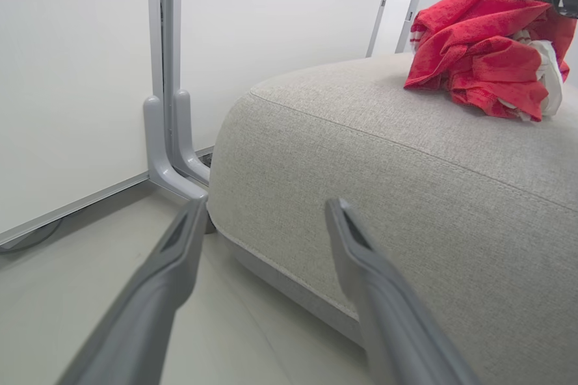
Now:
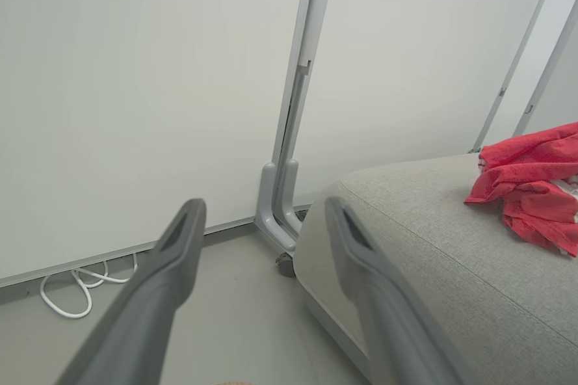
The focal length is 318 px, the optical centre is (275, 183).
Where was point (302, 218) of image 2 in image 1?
[208, 163]
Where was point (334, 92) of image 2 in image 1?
out of view
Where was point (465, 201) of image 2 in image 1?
[405, 85]
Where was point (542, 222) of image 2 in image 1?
[503, 86]
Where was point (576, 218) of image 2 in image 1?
[537, 74]
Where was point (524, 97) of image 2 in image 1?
[404, 4]
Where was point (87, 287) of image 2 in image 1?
out of view
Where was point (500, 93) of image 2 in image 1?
[382, 3]
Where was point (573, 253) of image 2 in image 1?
[538, 117]
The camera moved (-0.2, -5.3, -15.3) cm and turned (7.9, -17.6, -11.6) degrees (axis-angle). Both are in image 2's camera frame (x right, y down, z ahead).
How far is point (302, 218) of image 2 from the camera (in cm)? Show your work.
In image 1: (208, 163)
Lens distortion: small
Without the rotation = (208, 163) rotated by (-7.9, 17.6, 11.6) degrees = (307, 204)
Shift in y = 204 - 218 = -14 px
Pixels from centre = 204 - 183 = 21 px
Depth = (focal length * move down - pixels from centre * move ahead) / shift = (318 * (-5.3) - 21 * (-15.3)) / (-14) = (-1685.4 - (-321.3)) / (-14) = -1364.1 / (-14) = 97.4 cm
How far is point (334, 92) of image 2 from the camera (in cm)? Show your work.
In image 1: out of view, so can't triangulate
Depth ~ 84.4 cm
